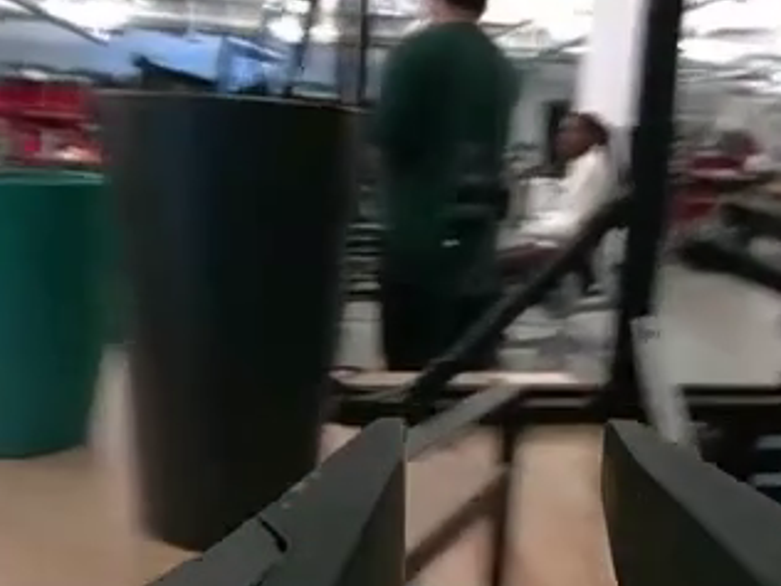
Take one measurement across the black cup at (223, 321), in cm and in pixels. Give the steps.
Real size ≈ 6.0 cm
Edges: (127, 321), (339, 321)
Apparent size = 339 - 127 = 212 px
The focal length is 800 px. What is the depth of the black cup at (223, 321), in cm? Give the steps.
Distance from the camera = focal length * real size / apparent size = 800 * 6.0 / 212 = 22.6 cm
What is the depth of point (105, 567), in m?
0.220
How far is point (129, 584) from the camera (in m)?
0.211
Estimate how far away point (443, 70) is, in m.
1.960
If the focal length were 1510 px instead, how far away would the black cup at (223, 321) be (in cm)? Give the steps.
Distance from the camera = focal length * real size / apparent size = 1510 * 6.0 / 212 = 42.7 cm
